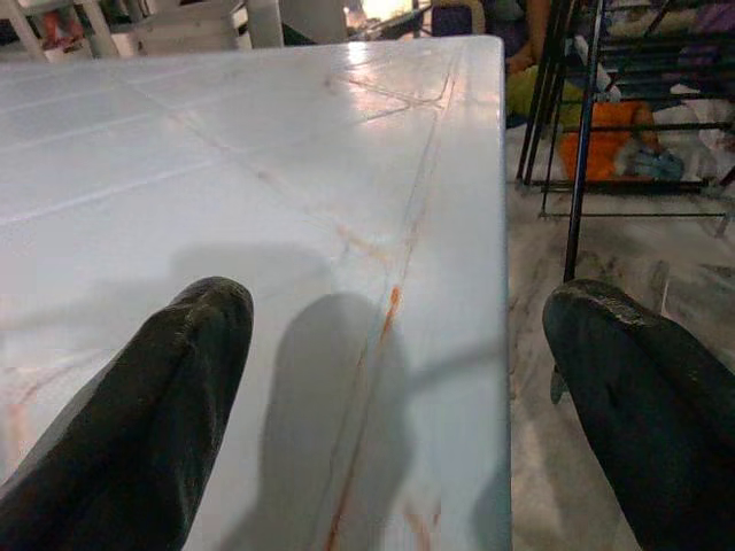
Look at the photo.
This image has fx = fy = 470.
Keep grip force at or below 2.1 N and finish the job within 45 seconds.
The white table at (287, 173) is further than the point at (484, 410) by how much (m)? Roughly is fine. Reply in plain English.

The distance from the camera to the white table at (287, 173) exceeds that to the point at (484, 410) by 0.11 m.

Report the depth value at the point at (121, 142). Report lengths in m. Roughly is fine. Reply in plain English.

The distance between the lens and the point at (121, 142) is 0.28 m.

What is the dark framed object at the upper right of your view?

It is a rack made of thin black bars.

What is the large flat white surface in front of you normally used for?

It is normally used for putting things on or working at.

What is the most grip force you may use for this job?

2.1 N

What's the camera depth reading for the point at (461, 108) (m)? Roughly is fine. Reply in plain English.

From the lens, the point at (461, 108) is about 0.27 m away.

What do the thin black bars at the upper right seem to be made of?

They seem to be made of metal.

